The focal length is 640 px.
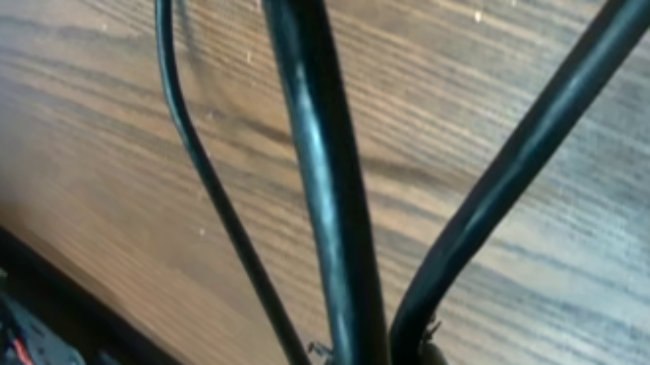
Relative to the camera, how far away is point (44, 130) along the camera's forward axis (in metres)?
0.30

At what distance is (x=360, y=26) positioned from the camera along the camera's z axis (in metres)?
0.15

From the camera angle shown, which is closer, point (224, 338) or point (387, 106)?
point (387, 106)

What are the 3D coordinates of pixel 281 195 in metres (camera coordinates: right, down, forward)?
(-0.013, 0.004, 0.209)

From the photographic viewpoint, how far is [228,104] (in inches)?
7.87

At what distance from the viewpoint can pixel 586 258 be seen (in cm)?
14.1

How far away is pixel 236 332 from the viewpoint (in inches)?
11.40

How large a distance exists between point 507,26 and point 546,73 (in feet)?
0.04

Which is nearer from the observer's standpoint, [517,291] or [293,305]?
[517,291]

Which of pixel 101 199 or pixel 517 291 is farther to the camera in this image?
pixel 101 199

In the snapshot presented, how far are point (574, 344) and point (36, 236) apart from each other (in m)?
0.33

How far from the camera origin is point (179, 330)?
0.33 m

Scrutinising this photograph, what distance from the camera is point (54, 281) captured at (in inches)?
15.83

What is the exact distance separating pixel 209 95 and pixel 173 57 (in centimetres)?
1.6

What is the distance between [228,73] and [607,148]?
0.368ft

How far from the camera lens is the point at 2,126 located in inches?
13.21

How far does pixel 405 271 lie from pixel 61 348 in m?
0.26

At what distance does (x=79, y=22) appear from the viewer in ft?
0.76

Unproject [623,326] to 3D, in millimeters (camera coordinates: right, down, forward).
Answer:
(70, 34, 145)

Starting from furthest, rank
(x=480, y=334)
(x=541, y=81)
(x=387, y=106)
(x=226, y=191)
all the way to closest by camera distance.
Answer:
1. (x=226, y=191)
2. (x=480, y=334)
3. (x=387, y=106)
4. (x=541, y=81)

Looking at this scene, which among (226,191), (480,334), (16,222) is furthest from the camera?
(16,222)

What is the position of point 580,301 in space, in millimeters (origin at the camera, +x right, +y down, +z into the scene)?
(62, 29, 150)

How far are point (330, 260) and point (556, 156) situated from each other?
8.1 cm
